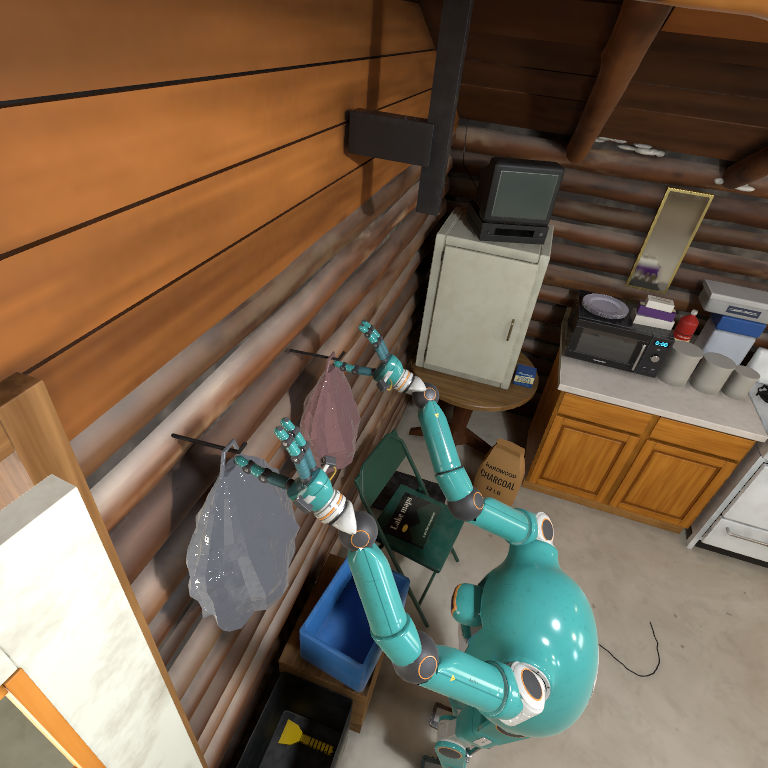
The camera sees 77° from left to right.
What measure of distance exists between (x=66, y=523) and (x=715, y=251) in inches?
128.62

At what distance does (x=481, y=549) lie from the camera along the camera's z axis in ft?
9.186

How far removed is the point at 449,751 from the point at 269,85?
1994mm

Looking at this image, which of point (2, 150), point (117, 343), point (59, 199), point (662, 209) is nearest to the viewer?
point (2, 150)

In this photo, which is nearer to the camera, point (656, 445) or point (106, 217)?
point (106, 217)

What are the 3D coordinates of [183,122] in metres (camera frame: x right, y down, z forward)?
(-0.294, -0.384, 0.710)

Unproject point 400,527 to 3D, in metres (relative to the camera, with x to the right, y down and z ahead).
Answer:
(0.079, 0.685, 2.309)

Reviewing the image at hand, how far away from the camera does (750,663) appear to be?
2.423m

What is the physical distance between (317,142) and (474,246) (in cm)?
142.6

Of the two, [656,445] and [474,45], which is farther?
[656,445]

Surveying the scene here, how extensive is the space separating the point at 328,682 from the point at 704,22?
241.9 cm

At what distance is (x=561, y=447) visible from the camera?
9.375 ft

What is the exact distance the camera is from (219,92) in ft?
2.518

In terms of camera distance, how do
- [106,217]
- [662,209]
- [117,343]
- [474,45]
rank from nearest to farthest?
[106,217], [117,343], [474,45], [662,209]

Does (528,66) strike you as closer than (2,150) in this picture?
No

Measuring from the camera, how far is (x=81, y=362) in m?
0.646

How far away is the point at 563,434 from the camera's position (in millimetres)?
2801

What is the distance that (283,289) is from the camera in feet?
3.691

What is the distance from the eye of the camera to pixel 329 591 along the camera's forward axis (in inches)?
74.56

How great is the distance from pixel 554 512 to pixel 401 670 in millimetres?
2398

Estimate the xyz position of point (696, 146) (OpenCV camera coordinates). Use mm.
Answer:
(1538, -1169, 2382)

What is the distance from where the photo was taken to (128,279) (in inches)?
27.06

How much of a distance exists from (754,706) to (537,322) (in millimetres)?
2298
